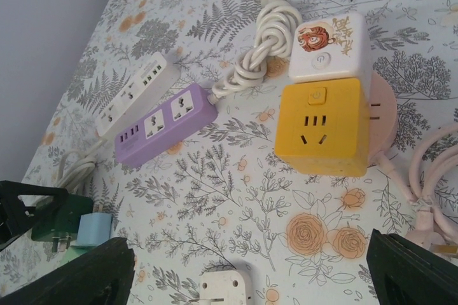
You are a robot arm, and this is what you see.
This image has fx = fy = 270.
If x increases rightward in the image, is the image x of the white power strip at <149, 84> minus the image x of the yellow cube socket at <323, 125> negative or positive?
Negative.
Which would be the incorrect pick if the instruction was 'take the one on the left in this view', the purple power strip at <179, 117> or the yellow cube socket?
The yellow cube socket.
When painting this scene from back to front, would the white power strip at <149, 84> be painted before the yellow cube socket?
Yes.
Ranking the objects by how close they appear to the image's bottom edge, closest first, does the white cube at <331, 56> rank above the yellow cube socket?
No.
From this camera angle, which side of the purple power strip at <179, 117> should you avoid searching to find the white cube at <331, 56>: right or left?
Left.
In a horizontally mirrored copy of this shot, the white cube at <331, 56> sits on which side of the white power strip at <149, 84>, left or right?
Left.
